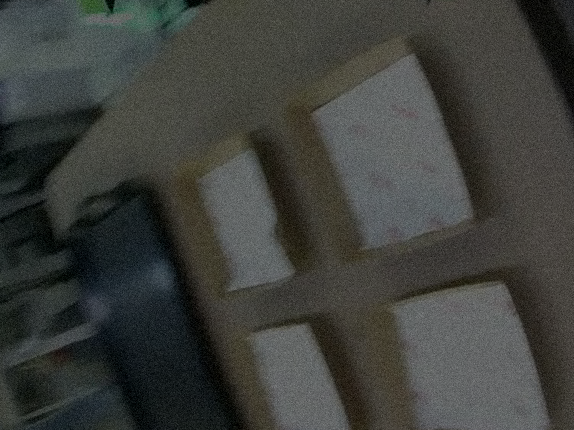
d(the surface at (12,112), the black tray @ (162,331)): 1860 mm
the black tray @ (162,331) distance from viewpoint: 718 mm
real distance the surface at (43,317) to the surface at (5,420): 522 mm
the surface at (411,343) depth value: 458 mm
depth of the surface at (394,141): 427 mm
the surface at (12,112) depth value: 2160 mm
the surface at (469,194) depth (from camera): 400 mm
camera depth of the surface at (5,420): 1983 mm
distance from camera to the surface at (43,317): 2330 mm
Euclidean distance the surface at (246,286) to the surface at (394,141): 249 mm
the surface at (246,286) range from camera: 593 mm
